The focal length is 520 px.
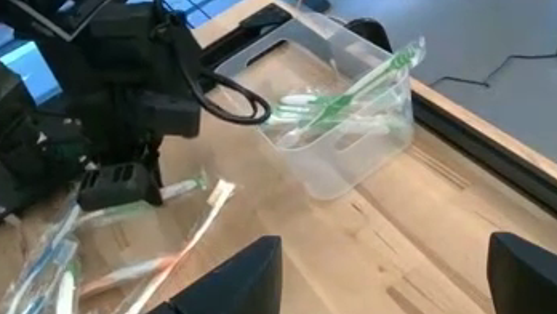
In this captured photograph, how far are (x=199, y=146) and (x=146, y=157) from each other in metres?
0.12

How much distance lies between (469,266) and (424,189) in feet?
0.30

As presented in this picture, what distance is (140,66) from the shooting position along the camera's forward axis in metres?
0.43

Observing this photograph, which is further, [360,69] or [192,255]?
[360,69]

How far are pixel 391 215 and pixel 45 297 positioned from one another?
342mm

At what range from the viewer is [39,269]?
0.56 meters

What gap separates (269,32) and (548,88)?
128.9cm

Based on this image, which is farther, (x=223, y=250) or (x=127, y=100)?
(x=223, y=250)

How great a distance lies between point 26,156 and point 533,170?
0.56 m

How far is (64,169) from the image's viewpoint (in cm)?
66.6

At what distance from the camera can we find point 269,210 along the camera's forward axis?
51.3 centimetres

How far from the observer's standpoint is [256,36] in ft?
2.44

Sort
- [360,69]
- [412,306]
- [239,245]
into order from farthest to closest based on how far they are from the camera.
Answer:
[360,69] > [239,245] > [412,306]

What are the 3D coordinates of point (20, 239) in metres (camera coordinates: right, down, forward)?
(-0.295, 0.095, 0.634)

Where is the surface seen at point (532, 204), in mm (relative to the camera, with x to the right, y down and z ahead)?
(208, 39, 401)

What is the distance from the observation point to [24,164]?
649 mm

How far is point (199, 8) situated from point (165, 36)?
2.79 metres

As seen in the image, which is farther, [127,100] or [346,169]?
[346,169]

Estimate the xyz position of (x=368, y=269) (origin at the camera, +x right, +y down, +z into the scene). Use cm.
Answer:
(7.6, 9.3, 42.2)

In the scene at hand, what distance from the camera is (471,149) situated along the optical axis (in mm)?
455

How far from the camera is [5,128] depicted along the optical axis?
631mm

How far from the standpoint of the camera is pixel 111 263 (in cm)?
54.5

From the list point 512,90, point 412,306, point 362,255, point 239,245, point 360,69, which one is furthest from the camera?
point 512,90
